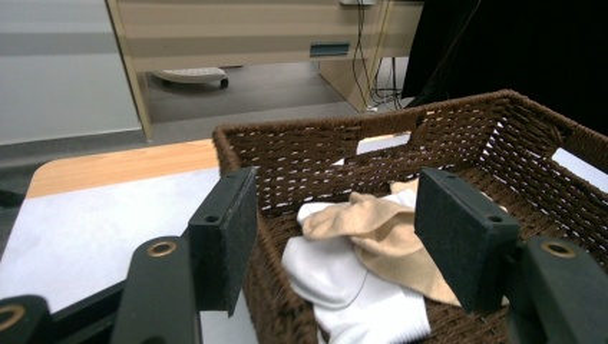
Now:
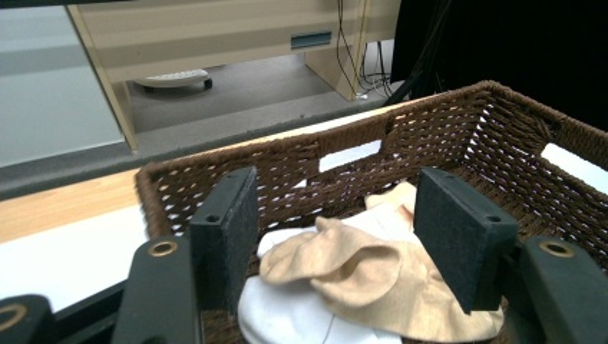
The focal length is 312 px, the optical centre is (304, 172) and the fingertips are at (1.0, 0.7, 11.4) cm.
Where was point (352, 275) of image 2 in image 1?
[387, 237]
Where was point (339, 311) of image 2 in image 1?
[373, 267]
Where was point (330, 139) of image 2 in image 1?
[370, 124]
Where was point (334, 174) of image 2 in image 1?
[368, 157]
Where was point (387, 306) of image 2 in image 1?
[414, 268]
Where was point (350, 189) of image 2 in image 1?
[378, 175]
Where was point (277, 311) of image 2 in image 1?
[317, 265]
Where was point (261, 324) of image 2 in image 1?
[303, 274]
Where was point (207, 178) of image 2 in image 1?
[265, 144]
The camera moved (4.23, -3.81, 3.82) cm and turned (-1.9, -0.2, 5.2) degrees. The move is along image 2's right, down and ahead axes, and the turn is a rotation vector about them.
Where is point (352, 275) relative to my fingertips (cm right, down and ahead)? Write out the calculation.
Match in image 1: (387, 237)
Lens distortion: small
Corrected for the turn = (387, 237) rotated by (1.9, 0.2, -5.2) degrees = (393, 219)
Disparity in y = 219 - 275 = -56 px
Pixels from centre = 219 - 172 = 47 px
Depth = (focal length * move down - pixels from centre * move ahead) / disparity = (312 * (-3.81) - 47 * 3.82) / (-56) = (-1188.72 - 179.54) / (-56) = -1368.26 / (-56) = 24.4 cm
Right of the camera = (x - centre x) * depth / focal length = (352 - 304) * 24.4 / 312 = 3.8 cm
Down from the camera = (y - centre y) * depth / focal length = (275 - 172) * 24.4 / 312 = 8.1 cm
From the fingertips = (right, down, depth) - fingertips = (3.8, 8.1, 24.4) - (1.0, 0.7, 11.4) = (2.8, 7.4, 13.0) cm
If I closed now, would that point be between the fingertips? no
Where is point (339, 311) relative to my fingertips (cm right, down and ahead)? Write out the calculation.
Match in image 1: (373, 267)
Lens distortion: small
Corrected for the turn = (373, 267) rotated by (1.9, 0.2, -5.2) degrees = (381, 249)
Disparity in y = 249 - 311 = -62 px
Pixels from centre = 249 - 172 = 77 px
Depth = (focal length * move down - pixels from centre * move ahead) / disparity = (312 * (-3.81) - 77 * 3.82) / (-62) = (-1188.72 - 294.14) / (-62) = -1482.86 / (-62) = 23.9 cm
Right of the camera ≈ 2.7 cm
Down from the camera ≈ 10.8 cm
From the fingertips = (right, down, depth) - fingertips = (2.7, 10.8, 23.9) - (1.0, 0.7, 11.4) = (1.7, 10.1, 12.5) cm
If I closed now, would that point be between the fingertips? no
